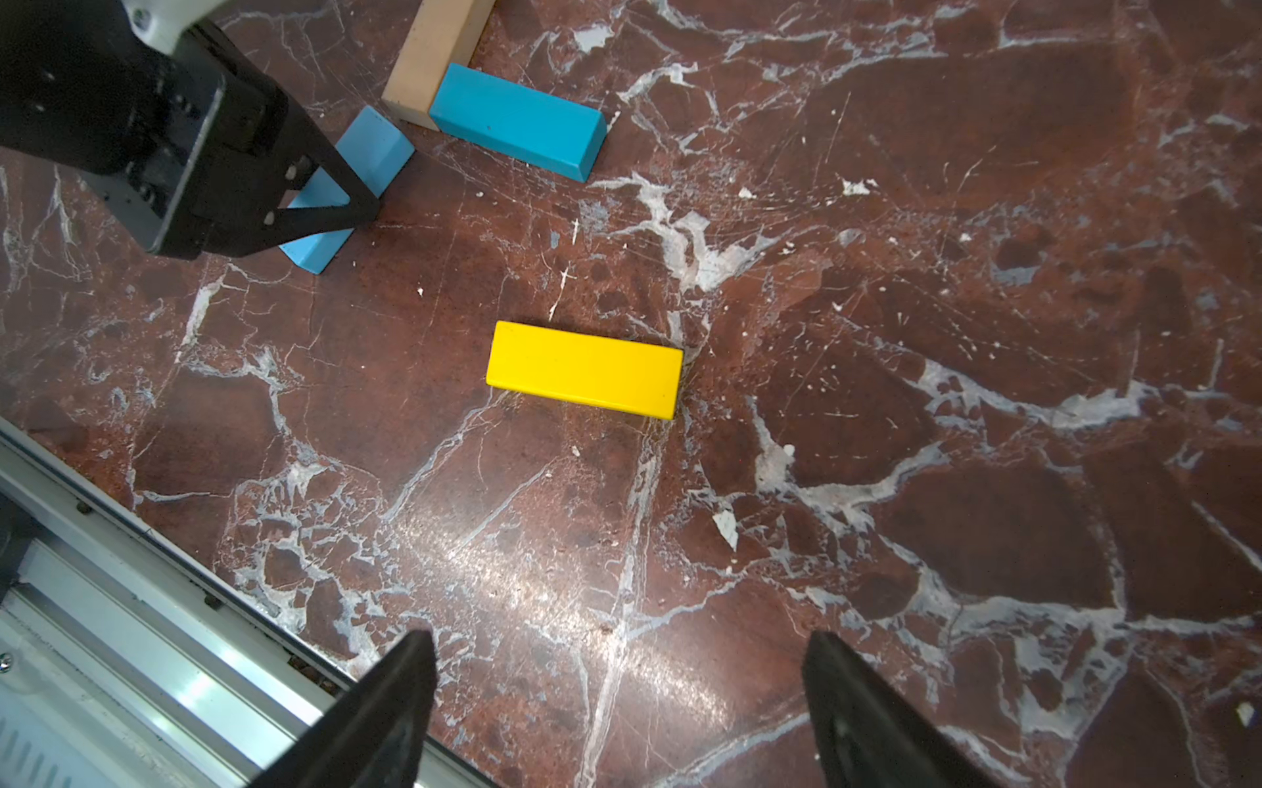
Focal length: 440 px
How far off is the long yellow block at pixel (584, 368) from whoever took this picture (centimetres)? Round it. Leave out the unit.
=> 21
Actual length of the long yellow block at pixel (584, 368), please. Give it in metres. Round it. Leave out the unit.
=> 0.09
